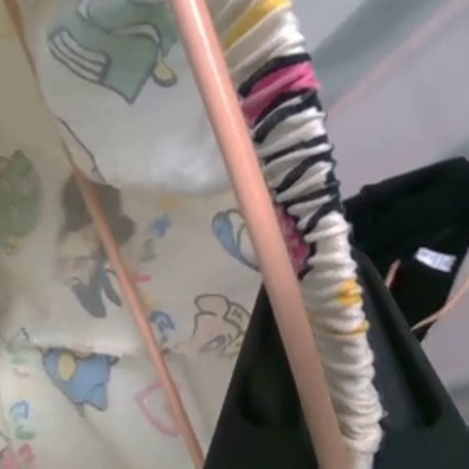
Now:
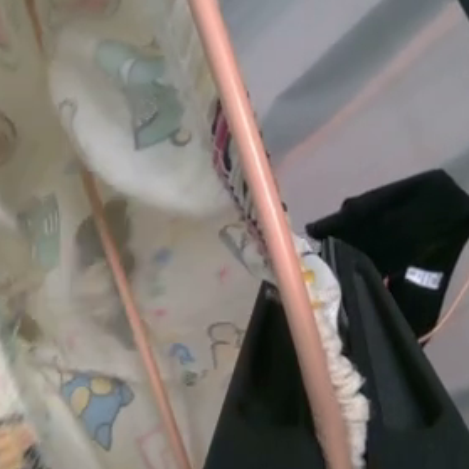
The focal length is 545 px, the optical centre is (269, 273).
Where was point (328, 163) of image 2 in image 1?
[343, 140]
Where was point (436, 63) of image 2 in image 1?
[458, 36]
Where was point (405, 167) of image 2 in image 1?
[422, 145]
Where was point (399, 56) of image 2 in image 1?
[419, 29]
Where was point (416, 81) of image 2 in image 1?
[436, 55]
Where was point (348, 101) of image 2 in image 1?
[365, 76]
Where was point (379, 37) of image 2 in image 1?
[399, 9]
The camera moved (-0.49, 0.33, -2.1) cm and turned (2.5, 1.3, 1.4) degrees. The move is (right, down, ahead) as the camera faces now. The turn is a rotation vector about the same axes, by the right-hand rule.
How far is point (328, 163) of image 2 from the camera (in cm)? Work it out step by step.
Match in image 1: (343, 140)
Lens distortion: small
Corrected for the turn = (343, 140) rotated by (-2.5, -1.3, -1.4) degrees = (327, 164)
Parallax in x = 327 - 328 = -1 px, too small to triangulate
Estimated depth ≈ 146.1 cm
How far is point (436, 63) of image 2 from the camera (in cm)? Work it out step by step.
Match in image 1: (458, 36)
Lens distortion: small
Corrected for the turn = (458, 36) rotated by (-2.5, -1.3, -1.4) degrees = (436, 61)
Parallax in y = 61 - 63 = -2 px, too small to triangulate
Estimated depth ≈ 121.6 cm
